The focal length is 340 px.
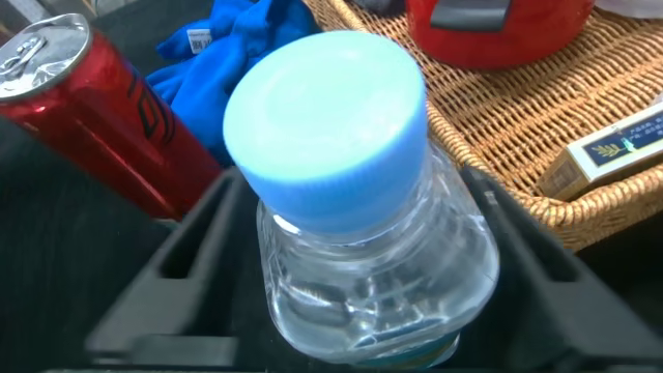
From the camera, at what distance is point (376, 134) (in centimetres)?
6.0

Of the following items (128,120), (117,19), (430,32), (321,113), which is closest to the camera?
(321,113)

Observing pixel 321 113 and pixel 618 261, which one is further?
pixel 618 261

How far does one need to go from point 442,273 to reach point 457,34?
0.211 meters

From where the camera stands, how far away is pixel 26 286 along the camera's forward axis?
266 mm

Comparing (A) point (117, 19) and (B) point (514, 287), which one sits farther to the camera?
(A) point (117, 19)

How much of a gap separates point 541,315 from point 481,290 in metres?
0.013

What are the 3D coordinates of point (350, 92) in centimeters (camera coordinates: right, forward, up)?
(0.4, 6.7, 1.9)

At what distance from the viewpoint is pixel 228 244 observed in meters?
0.090

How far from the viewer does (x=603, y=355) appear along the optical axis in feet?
0.209

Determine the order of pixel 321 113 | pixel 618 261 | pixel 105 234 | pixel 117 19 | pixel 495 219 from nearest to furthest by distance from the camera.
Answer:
pixel 321 113
pixel 495 219
pixel 618 261
pixel 105 234
pixel 117 19

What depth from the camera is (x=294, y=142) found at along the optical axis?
0.064 metres

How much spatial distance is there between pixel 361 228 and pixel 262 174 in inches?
0.96

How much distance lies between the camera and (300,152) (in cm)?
6.3

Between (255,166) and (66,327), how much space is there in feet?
0.874

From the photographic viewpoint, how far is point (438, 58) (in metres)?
0.267

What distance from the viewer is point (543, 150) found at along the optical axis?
0.705 ft

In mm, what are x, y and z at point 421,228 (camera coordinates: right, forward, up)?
(21, 79, -9)

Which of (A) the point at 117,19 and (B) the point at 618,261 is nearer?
(B) the point at 618,261

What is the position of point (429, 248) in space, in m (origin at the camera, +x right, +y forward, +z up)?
(0.024, 0.080, -0.014)

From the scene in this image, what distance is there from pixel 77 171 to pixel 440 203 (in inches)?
14.41

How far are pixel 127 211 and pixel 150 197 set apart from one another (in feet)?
0.360

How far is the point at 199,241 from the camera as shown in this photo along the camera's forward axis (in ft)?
0.301
